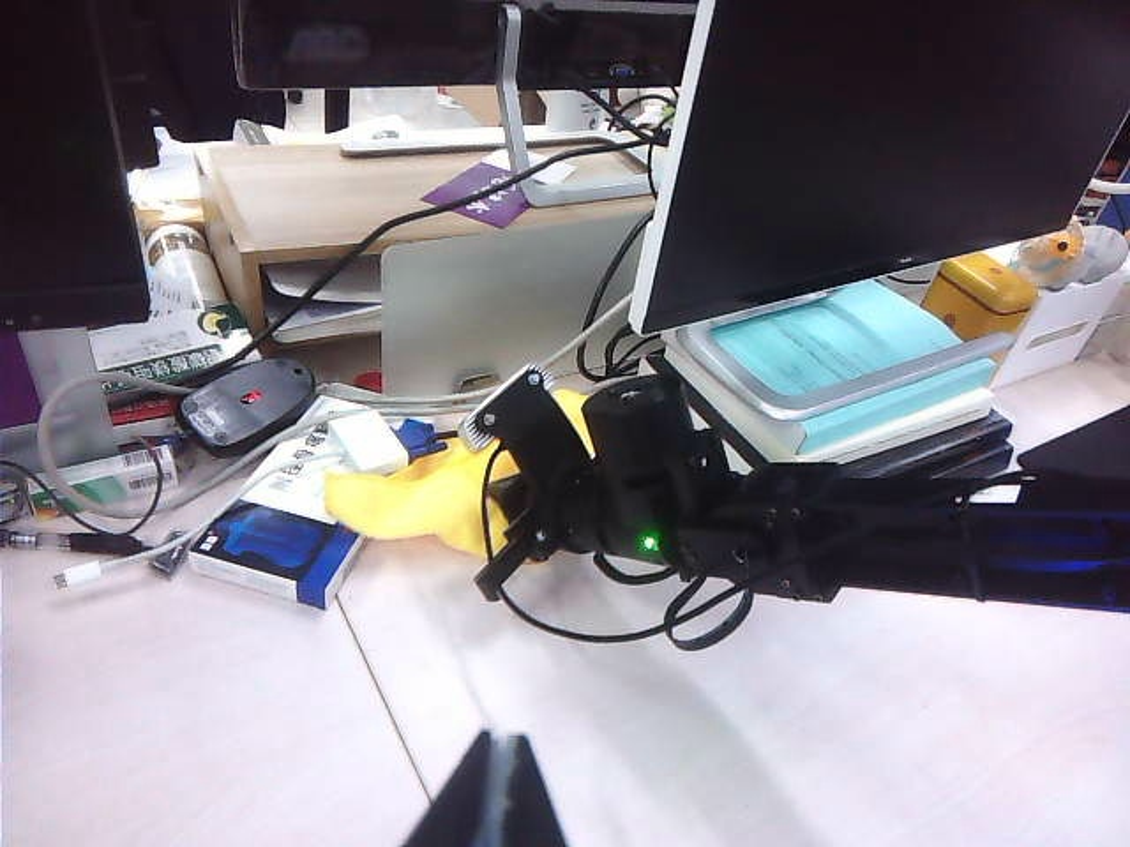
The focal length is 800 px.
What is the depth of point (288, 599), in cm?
53.9
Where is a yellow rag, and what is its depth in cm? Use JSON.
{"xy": [429, 498], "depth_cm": 58.4}
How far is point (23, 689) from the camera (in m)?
0.468
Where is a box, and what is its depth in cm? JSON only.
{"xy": [979, 295], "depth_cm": 79.3}
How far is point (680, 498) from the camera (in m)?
0.456
